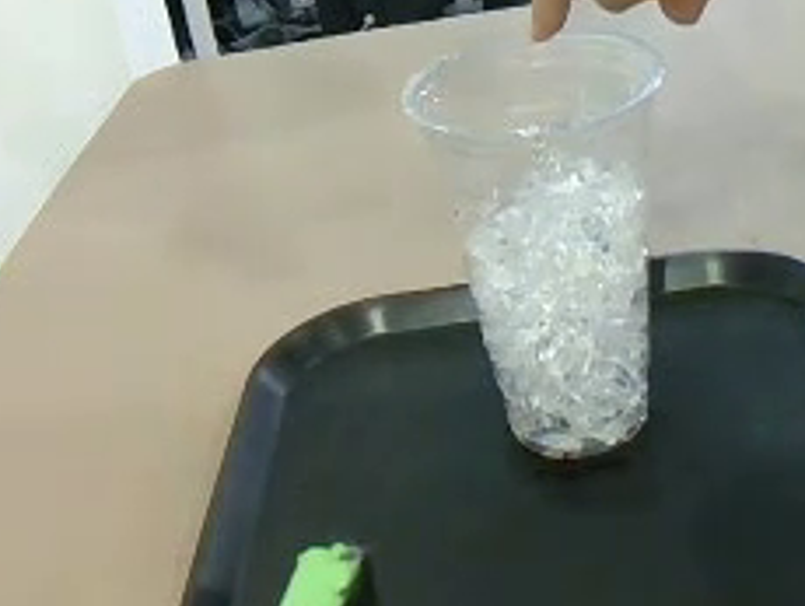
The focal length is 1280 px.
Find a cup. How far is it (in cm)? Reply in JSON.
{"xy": [519, 187], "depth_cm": 41.9}
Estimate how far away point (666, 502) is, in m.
0.438
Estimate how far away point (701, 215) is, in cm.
63.2
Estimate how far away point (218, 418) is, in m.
0.529
